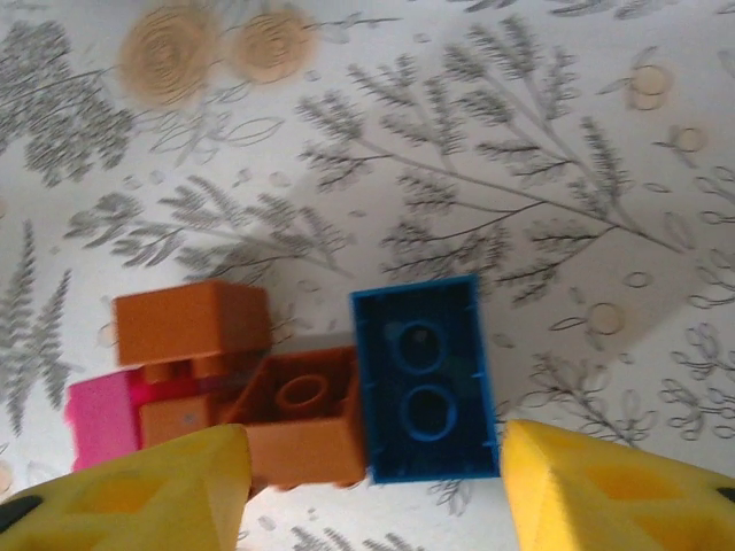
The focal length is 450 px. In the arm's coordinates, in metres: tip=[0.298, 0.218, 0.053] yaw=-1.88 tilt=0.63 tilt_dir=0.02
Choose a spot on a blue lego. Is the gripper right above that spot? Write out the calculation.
Blue lego: pixel (427, 393)
Where the gripper would land: (393, 429)
Offset right in the image ≈ 0.008 m
Offset up in the image ≈ 0.009 m
Image right, in the arm's axes = (cos(yaw), sin(yaw)) = (cos(-1.88), sin(-1.88)) = (-0.304, -0.953)
Image up, in the arm's axes = (-sin(yaw), cos(yaw)) = (0.953, -0.304)
Move = offset right × image right + offset up × image up = 0.008 × (-0.304, -0.953) + 0.009 × (0.953, -0.304) = (0.006, -0.010) m
New position = tip + move = (0.298, 0.218) + (0.006, -0.010) = (0.304, 0.208) m
Distance to move = √(0.006² + (-0.010)²) = 0.012 m
Lined up (within 0.02 m)? 0.012 < 0.02, so yes
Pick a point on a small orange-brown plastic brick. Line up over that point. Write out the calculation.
Small orange-brown plastic brick: pixel (300, 402)
Where the gripper would land: (393, 429)
Offset right in the image ≈ -0.025 m
Offset up in the image ≈ 0.006 m
Image right, in the arm's axes = (cos(yaw), sin(yaw)) = (cos(-1.88), sin(-1.88)) = (-0.304, -0.953)
Image up, in the arm's axes = (-sin(yaw), cos(yaw)) = (0.953, -0.304)
Move = offset right × image right + offset up × image up = -0.025 × (-0.304, -0.953) + 0.006 × (0.953, -0.304) = (0.013, 0.022) m
New position = tip + move = (0.298, 0.218) + (0.013, 0.022) = (0.311, 0.240) m
Distance to move = √(0.013² + 0.022²) = 0.026 m
Lined up before the move (within 0.02 m)? 0.026 ≥ 0.02, so no
